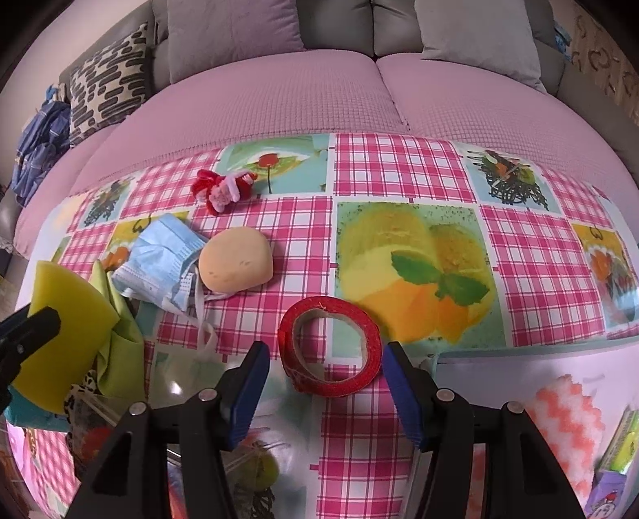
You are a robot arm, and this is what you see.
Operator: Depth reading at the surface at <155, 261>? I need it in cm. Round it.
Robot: Approximately 16 cm.
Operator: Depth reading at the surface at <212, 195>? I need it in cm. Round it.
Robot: Approximately 18 cm.
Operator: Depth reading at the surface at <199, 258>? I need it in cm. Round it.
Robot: Approximately 16 cm.
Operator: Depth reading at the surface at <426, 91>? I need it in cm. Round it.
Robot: Approximately 35 cm.
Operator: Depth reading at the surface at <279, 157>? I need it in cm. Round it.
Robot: Approximately 22 cm.
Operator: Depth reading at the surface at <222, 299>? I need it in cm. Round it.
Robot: Approximately 16 cm.
